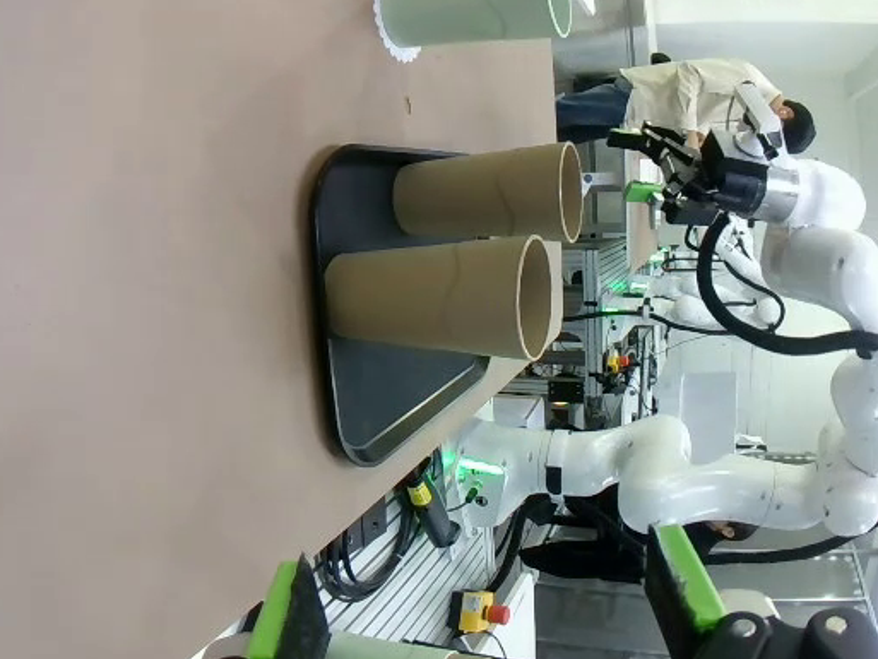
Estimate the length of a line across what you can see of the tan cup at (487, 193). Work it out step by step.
Real size ≈ 16.3 cm
Endpoints: (394, 193), (581, 193)
Size in pixels = 581 - 394 = 187 px
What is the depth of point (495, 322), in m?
0.386
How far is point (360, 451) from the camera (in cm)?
49.4
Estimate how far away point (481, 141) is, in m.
0.759
